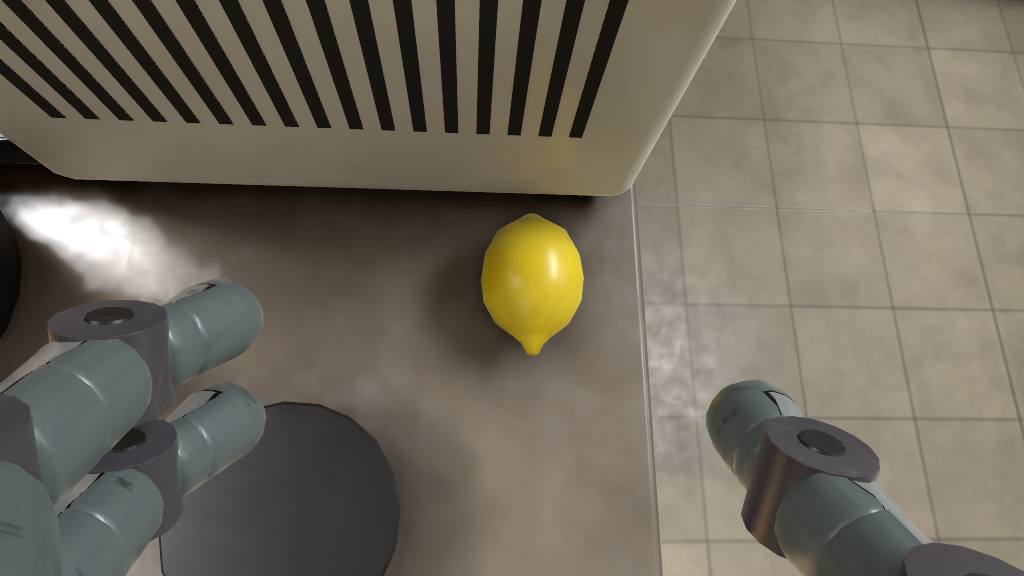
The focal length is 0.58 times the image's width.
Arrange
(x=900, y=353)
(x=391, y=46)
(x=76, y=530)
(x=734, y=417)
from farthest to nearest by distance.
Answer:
(x=900, y=353), (x=391, y=46), (x=734, y=417), (x=76, y=530)

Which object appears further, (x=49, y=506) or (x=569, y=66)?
(x=569, y=66)

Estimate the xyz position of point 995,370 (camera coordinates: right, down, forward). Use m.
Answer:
(1.339, 0.229, 1.660)

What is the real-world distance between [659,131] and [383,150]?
0.422 ft

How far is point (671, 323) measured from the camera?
1635 mm

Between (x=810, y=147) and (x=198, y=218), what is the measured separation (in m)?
1.895

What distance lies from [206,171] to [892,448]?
5.851 feet

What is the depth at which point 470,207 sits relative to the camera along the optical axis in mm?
346

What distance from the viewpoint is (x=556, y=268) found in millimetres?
287

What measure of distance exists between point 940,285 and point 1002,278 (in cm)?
19.8

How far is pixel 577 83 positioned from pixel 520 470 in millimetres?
187

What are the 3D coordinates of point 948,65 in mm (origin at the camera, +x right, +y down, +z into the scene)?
(1432, -730, 1966)

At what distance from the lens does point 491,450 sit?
1.005ft

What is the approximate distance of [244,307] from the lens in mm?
114

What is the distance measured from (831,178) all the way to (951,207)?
372 millimetres

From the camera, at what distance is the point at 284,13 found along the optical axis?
0.653ft

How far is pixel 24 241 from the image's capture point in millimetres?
321

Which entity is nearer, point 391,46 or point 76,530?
point 76,530

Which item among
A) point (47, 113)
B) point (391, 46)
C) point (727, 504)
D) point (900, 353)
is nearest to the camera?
point (391, 46)

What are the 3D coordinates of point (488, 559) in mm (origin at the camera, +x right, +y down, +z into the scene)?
(-11, 132, 291)

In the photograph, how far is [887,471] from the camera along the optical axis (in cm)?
155.6

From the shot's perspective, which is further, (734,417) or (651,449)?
(651,449)

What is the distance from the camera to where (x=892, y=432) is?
158.8cm
